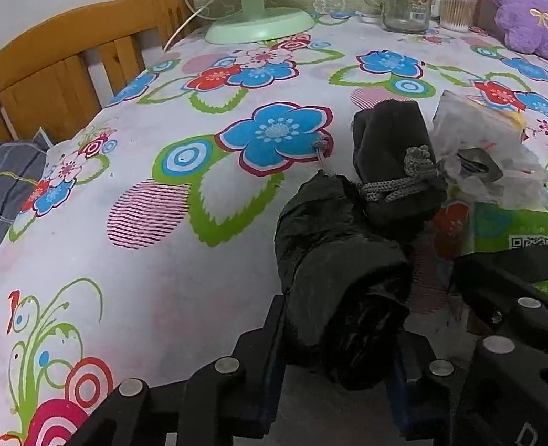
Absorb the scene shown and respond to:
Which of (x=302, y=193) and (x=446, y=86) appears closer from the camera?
(x=302, y=193)

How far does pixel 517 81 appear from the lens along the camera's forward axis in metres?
0.267

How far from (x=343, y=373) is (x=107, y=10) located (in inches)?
28.30

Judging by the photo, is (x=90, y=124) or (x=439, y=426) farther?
(x=90, y=124)

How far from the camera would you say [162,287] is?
0.483ft

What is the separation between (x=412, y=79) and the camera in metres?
0.268

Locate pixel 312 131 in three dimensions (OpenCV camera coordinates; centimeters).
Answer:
(2.5, -6.4, 21.8)

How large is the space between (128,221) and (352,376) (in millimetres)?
154

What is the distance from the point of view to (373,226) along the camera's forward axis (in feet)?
0.401

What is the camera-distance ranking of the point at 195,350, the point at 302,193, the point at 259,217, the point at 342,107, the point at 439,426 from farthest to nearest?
1. the point at 342,107
2. the point at 259,217
3. the point at 302,193
4. the point at 195,350
5. the point at 439,426

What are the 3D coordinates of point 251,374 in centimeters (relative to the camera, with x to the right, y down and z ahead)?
(-0.7, 3.8, 7.6)

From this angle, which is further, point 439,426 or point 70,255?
point 70,255

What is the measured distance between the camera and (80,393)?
0.113 metres

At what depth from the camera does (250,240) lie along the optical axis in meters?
0.159

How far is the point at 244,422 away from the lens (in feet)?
0.209

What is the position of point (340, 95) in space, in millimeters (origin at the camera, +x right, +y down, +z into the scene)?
(53, -107, 252)

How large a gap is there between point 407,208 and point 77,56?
2.556ft

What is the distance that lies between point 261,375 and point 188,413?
0.072ft

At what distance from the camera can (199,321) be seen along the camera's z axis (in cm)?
13.3

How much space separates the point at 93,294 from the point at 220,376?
112 mm

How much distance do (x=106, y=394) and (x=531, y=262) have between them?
0.602ft

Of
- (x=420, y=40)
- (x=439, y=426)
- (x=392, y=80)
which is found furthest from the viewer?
(x=420, y=40)

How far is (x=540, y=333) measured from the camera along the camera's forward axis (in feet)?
0.173
